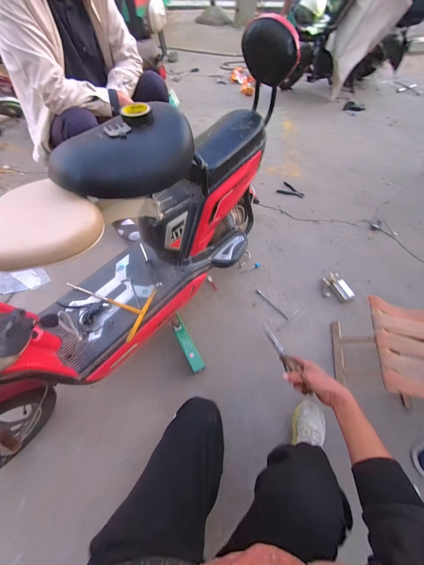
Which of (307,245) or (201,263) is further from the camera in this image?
(307,245)

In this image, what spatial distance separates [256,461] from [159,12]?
6.697 feet

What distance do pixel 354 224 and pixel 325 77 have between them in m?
1.844

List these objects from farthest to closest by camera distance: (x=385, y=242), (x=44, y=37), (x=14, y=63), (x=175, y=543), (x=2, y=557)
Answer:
(x=385, y=242) → (x=14, y=63) → (x=44, y=37) → (x=2, y=557) → (x=175, y=543)

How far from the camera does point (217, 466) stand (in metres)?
0.535

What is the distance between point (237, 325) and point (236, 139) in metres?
0.715

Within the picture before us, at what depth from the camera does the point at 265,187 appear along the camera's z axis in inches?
54.14

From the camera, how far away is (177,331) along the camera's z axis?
2.767ft

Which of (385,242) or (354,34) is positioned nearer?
(385,242)

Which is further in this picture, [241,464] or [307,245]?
[307,245]

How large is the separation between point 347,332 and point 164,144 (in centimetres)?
115.1

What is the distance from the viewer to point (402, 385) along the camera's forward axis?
1.920ft

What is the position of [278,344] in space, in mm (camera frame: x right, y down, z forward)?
(186, 174, 561)

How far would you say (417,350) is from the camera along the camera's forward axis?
2.146ft

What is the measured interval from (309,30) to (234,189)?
6.897 feet

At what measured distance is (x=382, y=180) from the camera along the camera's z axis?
1.242 meters

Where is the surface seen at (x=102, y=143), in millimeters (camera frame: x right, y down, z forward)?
(-193, -243, 353)

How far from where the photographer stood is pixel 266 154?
73.25 inches

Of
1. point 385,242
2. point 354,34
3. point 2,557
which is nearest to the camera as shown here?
point 2,557

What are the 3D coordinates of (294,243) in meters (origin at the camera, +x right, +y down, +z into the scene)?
(0.468, -0.220, 1.149)

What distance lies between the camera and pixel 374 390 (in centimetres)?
79.7

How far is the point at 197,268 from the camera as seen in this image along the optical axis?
72.0 centimetres

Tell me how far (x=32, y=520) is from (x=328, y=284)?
136.5 cm
